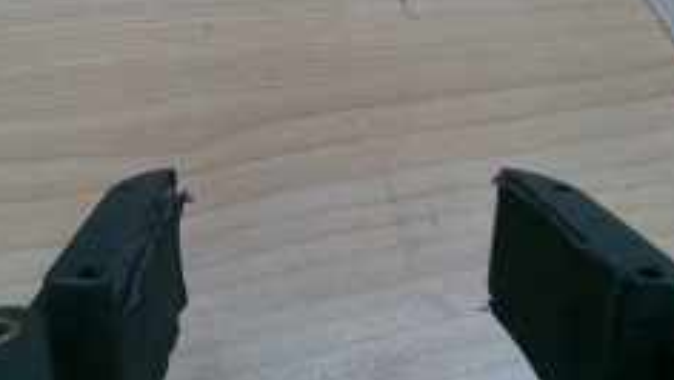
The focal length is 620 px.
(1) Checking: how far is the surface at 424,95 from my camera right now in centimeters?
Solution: 18.4 centimeters
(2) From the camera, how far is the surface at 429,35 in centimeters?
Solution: 19.7 centimeters
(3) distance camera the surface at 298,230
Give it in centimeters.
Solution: 15.6 centimeters
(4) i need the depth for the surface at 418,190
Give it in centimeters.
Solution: 16.6 centimeters
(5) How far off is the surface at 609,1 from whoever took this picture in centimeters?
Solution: 21.4 centimeters
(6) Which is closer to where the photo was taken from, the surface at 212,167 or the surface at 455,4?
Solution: the surface at 212,167
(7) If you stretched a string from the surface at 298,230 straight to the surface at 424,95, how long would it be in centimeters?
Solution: 5.8 centimeters
